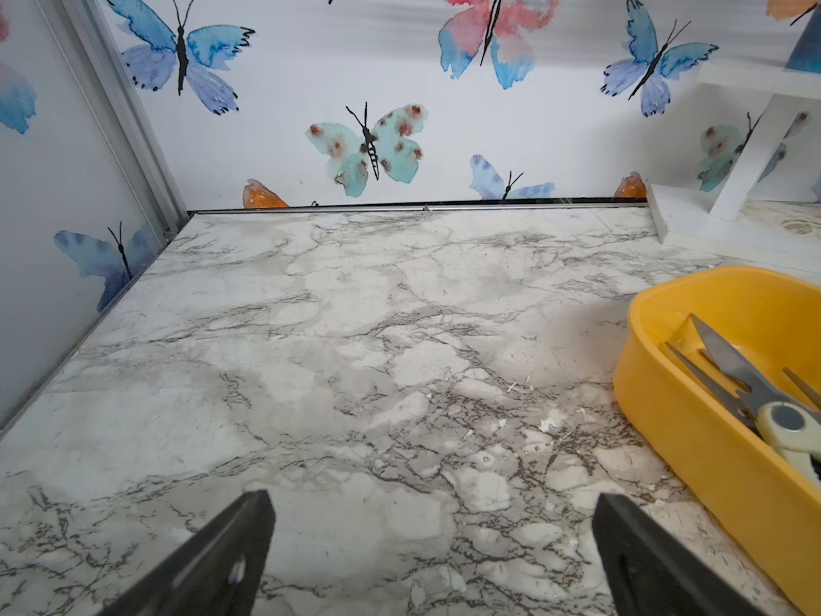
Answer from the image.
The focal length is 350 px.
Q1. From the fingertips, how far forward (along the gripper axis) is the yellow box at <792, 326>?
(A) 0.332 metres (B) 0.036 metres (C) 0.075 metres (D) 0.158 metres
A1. D

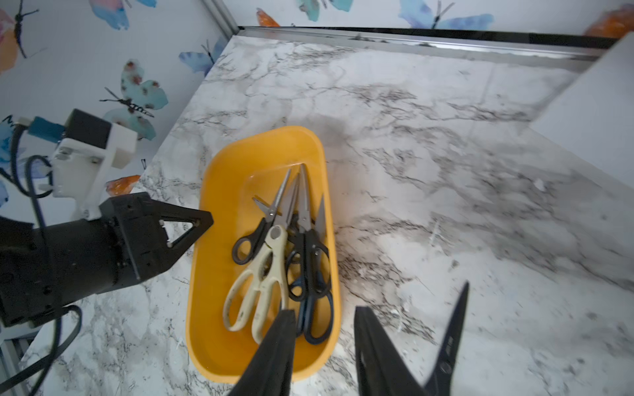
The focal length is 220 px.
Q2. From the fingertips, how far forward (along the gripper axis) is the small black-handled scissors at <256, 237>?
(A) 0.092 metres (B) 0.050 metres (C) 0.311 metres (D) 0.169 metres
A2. D

